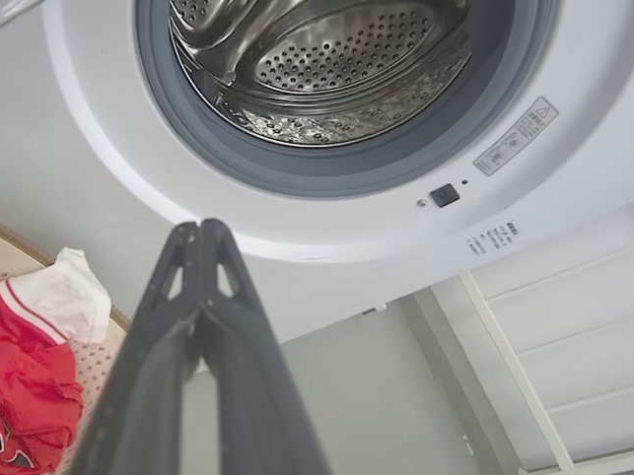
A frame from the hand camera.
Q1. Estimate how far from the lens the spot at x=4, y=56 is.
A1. around 388 millimetres

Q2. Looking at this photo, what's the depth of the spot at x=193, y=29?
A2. around 759 millimetres

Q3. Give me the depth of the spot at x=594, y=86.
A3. around 455 millimetres

